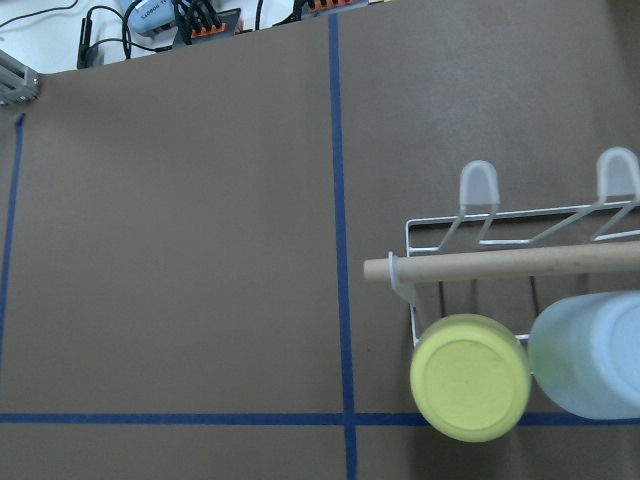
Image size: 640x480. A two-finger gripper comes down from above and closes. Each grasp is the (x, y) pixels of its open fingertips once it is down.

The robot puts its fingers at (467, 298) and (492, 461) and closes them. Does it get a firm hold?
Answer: Yes

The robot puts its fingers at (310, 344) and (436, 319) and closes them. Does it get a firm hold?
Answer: No

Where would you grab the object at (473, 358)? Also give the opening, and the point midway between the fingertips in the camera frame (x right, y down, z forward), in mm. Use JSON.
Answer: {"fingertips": [[399, 401], [544, 350]], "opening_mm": 84, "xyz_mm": [83, 77, 256]}

